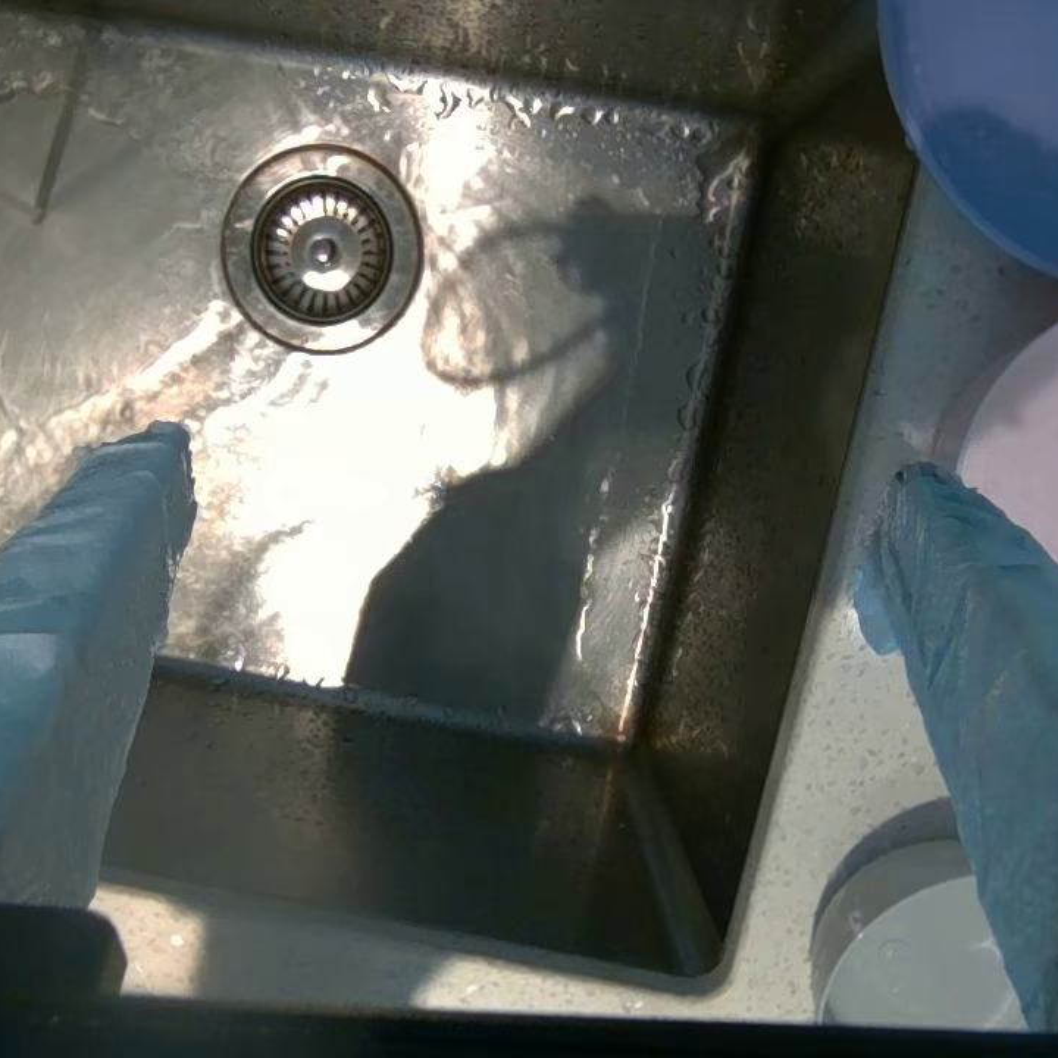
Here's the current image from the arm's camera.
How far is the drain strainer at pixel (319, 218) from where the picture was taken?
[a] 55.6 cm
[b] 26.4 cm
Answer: a
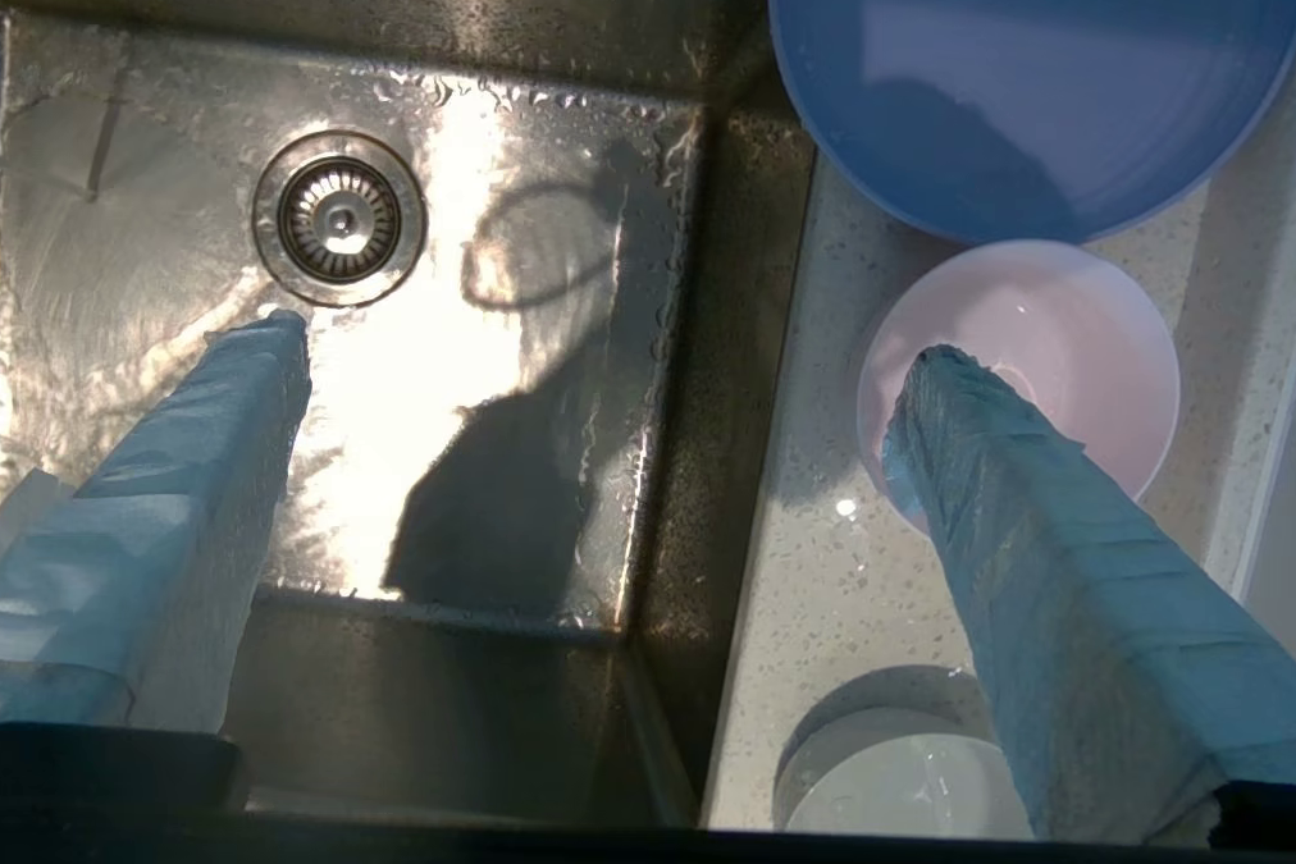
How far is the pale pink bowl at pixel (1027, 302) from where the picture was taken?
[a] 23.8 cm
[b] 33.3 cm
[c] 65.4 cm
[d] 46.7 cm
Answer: b
